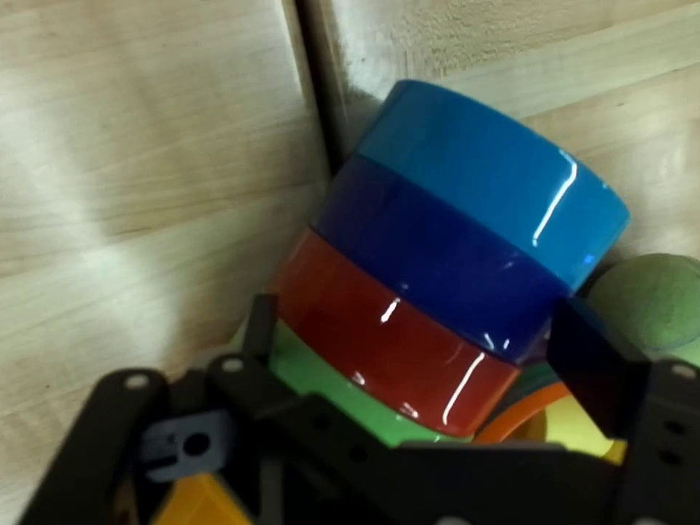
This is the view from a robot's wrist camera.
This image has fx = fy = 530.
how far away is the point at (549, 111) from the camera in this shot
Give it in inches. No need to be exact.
9
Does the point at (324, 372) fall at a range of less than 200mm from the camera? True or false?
true
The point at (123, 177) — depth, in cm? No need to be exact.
19
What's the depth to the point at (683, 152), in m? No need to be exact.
0.27
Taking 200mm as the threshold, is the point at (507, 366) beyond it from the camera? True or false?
false
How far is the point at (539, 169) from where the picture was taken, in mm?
145
